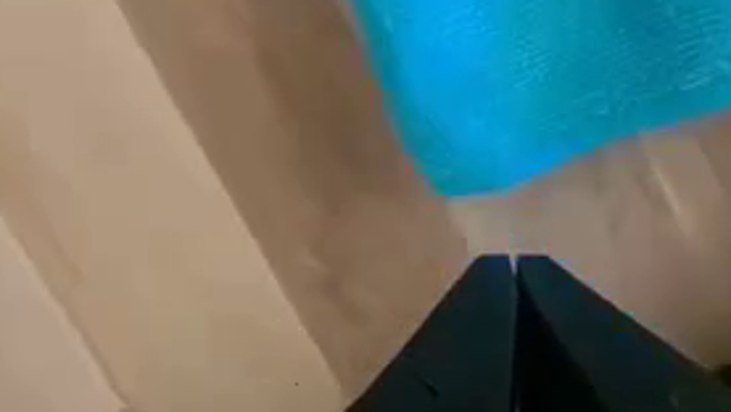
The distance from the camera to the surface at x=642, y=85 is 16.7cm.
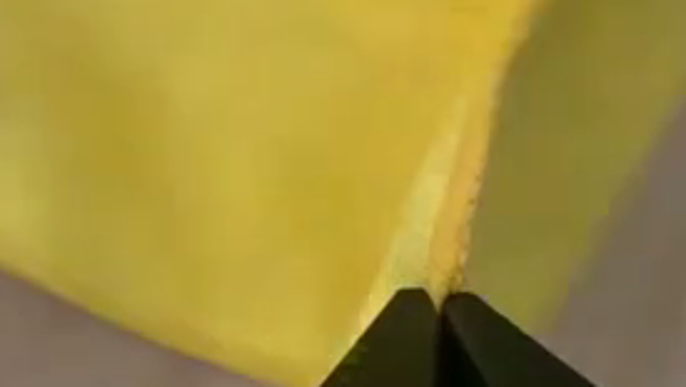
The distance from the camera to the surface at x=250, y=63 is 17.8cm.
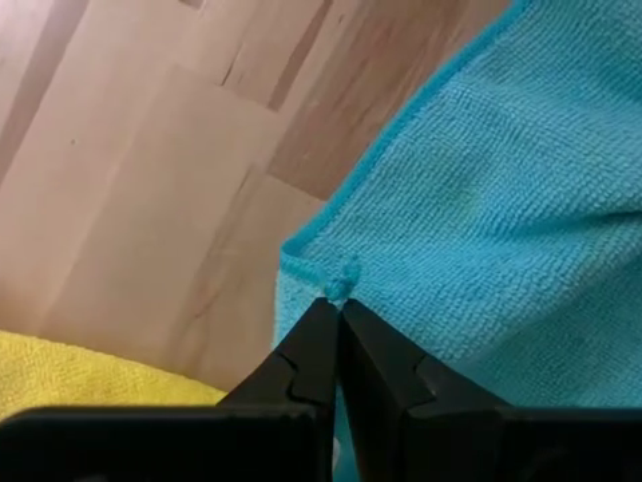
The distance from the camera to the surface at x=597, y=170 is 12.2cm.
